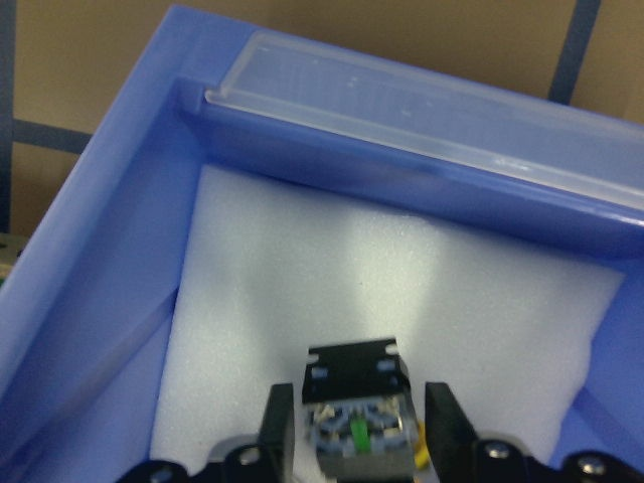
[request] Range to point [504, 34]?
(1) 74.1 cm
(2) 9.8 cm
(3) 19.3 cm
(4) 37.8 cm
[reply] 3
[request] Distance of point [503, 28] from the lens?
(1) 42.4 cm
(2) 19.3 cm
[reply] 2
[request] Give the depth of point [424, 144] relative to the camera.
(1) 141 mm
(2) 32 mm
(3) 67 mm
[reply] 1
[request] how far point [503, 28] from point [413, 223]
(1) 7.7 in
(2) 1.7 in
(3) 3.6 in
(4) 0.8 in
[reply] 3
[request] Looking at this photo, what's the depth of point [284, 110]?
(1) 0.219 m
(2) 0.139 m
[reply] 2
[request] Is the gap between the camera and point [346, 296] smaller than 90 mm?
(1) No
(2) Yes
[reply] 1
